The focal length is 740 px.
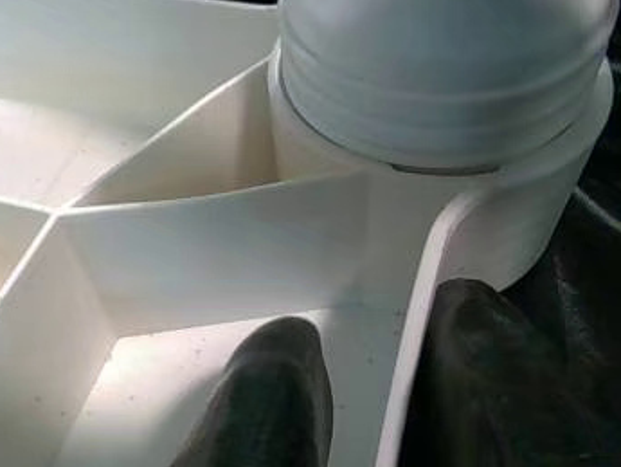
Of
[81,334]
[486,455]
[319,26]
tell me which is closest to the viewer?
[486,455]

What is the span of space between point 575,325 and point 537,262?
13 mm

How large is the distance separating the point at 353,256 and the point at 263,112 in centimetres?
3.0

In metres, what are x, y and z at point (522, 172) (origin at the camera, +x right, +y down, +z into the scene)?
(0.027, -0.008, 0.096)

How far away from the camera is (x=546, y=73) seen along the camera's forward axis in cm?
8.7

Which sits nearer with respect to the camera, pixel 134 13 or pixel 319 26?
pixel 319 26

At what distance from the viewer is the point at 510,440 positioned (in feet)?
0.211

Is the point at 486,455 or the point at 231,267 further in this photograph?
the point at 231,267

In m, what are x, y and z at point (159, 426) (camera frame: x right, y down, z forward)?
(-0.026, 0.033, 0.123)

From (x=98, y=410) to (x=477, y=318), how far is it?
75 mm

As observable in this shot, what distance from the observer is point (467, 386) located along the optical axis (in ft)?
0.241

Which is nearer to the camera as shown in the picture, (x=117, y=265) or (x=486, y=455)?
(x=486, y=455)

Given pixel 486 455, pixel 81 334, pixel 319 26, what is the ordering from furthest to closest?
pixel 81 334
pixel 319 26
pixel 486 455

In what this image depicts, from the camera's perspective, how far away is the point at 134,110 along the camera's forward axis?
166 millimetres

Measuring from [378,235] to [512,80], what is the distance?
0.105ft

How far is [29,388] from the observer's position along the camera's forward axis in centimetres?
11.6

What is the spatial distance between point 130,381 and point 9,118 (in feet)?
0.263

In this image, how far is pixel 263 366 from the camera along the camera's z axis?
0.253ft

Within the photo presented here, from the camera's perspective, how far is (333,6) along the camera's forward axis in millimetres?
89

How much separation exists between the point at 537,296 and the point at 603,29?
0.166ft

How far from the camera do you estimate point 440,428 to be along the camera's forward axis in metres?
0.079

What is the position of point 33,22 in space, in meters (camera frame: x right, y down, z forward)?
(-0.059, -0.044, 0.154)

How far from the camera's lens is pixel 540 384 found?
2.77 inches
